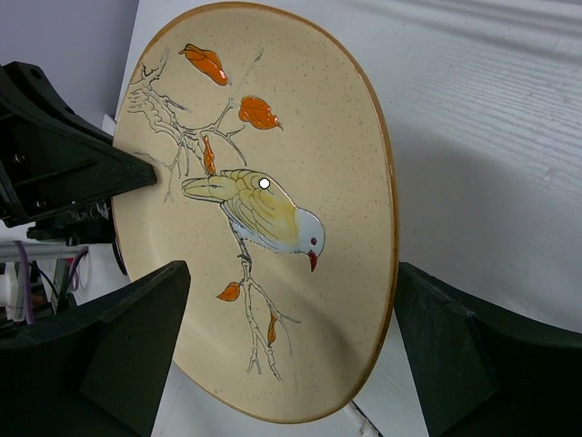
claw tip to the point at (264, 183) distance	4.3cm
